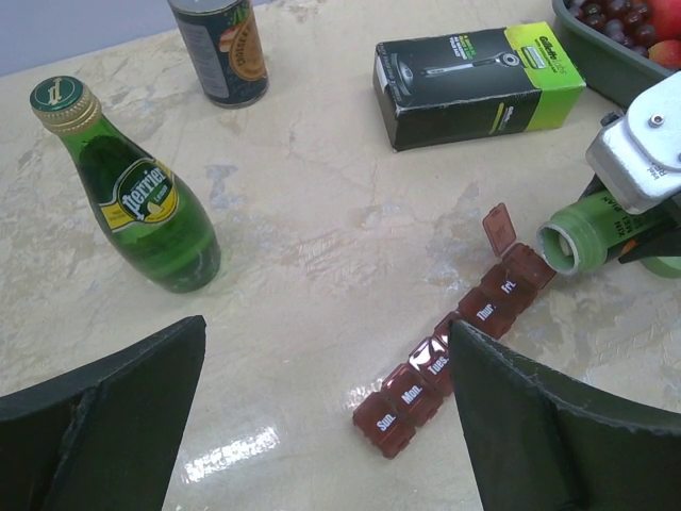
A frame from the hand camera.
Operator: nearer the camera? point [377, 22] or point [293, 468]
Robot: point [293, 468]
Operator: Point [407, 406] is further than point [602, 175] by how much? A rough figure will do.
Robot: about 88 millimeters
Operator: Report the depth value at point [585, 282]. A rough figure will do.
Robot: about 350 millimeters
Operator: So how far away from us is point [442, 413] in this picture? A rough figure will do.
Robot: about 305 millimeters
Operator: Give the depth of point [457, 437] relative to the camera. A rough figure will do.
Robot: about 298 millimeters
